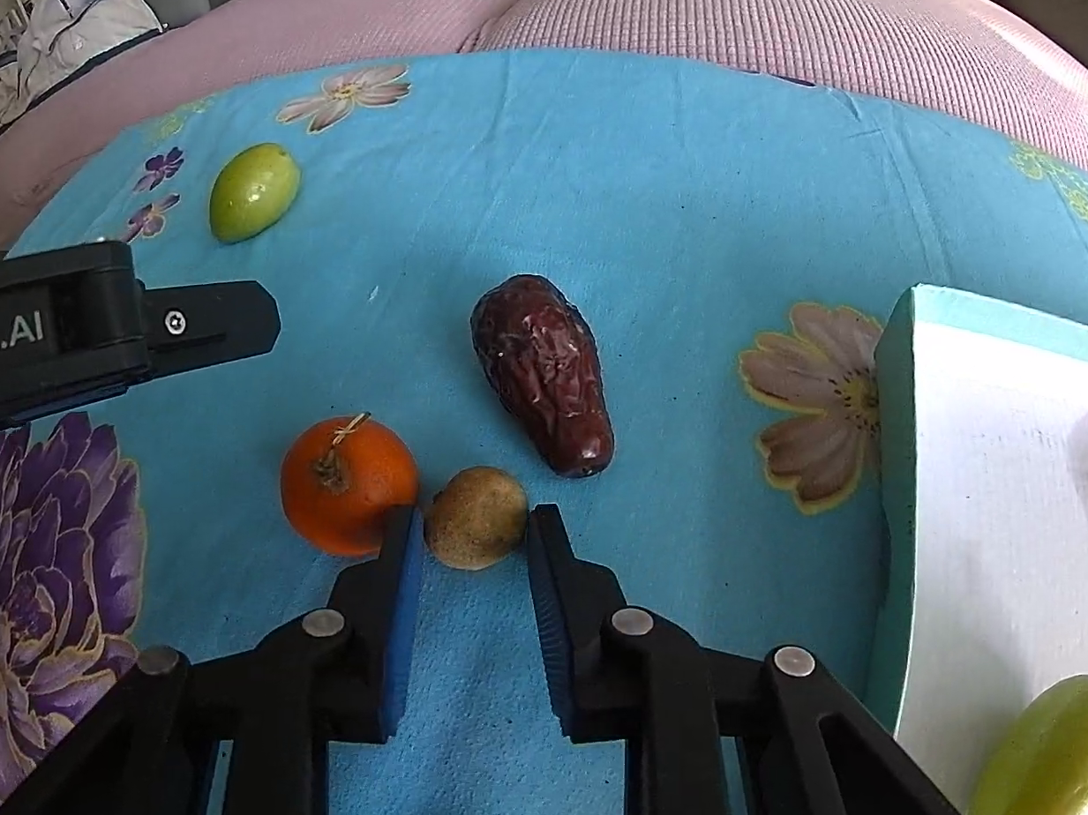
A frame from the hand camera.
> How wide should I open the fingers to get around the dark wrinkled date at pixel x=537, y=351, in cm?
2.8 cm
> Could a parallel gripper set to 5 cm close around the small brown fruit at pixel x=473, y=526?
Yes
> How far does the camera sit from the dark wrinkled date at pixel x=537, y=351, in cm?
13.1 cm
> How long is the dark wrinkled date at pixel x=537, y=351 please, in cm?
5.3 cm
